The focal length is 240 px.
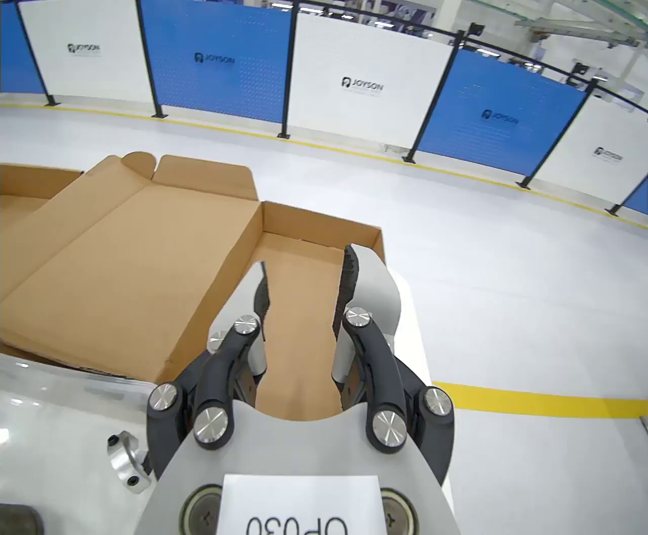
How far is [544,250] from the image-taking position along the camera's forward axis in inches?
71.59

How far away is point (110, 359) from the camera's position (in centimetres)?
21.0

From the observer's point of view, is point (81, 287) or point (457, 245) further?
point (457, 245)

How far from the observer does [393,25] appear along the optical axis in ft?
6.003

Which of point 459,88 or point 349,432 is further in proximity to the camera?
point 459,88

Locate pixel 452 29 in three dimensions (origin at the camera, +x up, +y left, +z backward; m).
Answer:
(1.993, -1.200, -1.869)

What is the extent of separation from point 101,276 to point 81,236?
0.091m

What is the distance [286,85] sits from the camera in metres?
2.278

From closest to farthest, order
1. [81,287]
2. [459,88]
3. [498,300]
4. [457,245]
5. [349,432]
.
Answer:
[349,432] < [81,287] < [498,300] < [457,245] < [459,88]

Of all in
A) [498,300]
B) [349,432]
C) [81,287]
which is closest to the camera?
[349,432]

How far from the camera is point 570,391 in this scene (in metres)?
1.030

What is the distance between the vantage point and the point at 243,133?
242.9 cm

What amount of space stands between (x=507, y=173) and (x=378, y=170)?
1.563m

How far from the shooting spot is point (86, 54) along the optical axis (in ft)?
6.904

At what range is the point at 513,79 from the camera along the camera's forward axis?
6.335 ft

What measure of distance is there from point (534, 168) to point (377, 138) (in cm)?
173.9

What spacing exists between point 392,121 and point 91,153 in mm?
2581

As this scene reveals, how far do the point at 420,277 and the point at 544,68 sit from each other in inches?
88.61

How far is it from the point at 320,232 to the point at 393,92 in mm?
2443

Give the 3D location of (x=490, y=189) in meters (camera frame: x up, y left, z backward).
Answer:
(0.783, -1.872, -2.452)

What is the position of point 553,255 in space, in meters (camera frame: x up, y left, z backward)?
(0.078, -1.922, -1.804)

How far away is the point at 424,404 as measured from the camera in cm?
6.9
